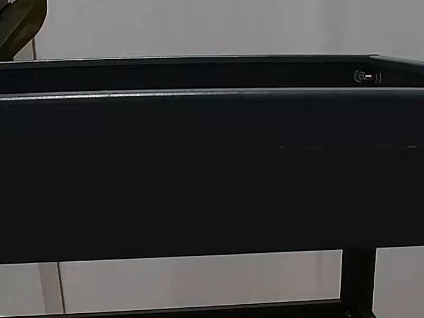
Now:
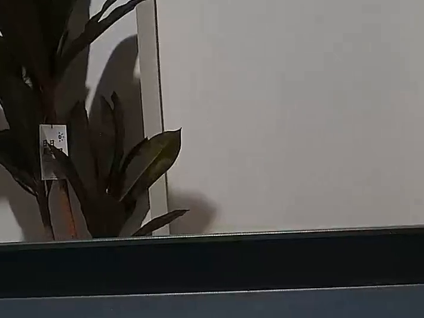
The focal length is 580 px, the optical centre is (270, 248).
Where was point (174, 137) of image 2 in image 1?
[39, 0]
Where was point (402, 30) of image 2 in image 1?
out of view
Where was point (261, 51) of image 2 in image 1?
out of view
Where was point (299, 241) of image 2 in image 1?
[153, 68]
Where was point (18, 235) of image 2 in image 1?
out of view
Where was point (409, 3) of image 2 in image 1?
out of view
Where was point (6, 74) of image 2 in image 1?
out of view
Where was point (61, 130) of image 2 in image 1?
out of view
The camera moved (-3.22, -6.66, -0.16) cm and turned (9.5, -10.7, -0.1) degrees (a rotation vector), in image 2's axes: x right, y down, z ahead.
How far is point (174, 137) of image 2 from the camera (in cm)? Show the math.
In image 1: (39, 0)
Lens distortion: too large to triangulate
Depth by eye ≈ 136.6 cm
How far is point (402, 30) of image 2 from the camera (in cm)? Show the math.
In image 1: out of view, so can't triangulate
Depth by eye ≈ 155.6 cm
